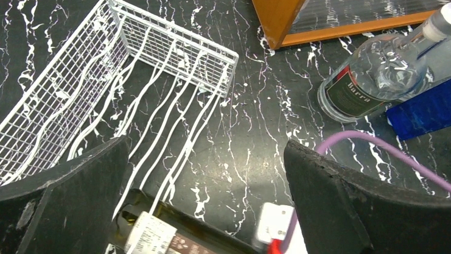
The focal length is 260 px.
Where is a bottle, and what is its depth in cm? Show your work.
Pixel: (382, 71)
Edge pixels: (383, 34), (411, 89)
Span in the image = √((411 − 383)² + (89 − 34)²) = 62 px
Actual span ≈ 8.4 cm
Depth = focal length × actual span ÷ span in the image = 260 × 8.4 ÷ 62 = 35.2 cm
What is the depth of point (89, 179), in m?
0.102
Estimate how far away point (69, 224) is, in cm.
8.8
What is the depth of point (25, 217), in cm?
6.7
